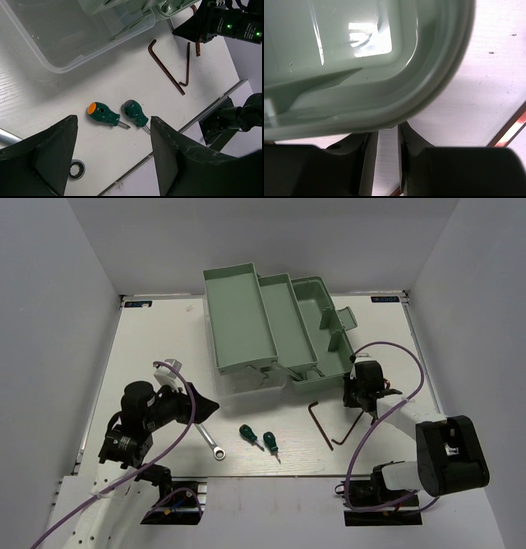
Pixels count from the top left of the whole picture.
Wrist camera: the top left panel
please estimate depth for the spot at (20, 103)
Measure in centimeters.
27.4
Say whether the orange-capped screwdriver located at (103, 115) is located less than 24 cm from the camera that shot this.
nope
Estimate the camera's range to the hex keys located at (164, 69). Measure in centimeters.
47.7
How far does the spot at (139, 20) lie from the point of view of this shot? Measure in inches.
11.8
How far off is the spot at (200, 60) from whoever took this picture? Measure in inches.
23.3
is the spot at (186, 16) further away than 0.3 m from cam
yep
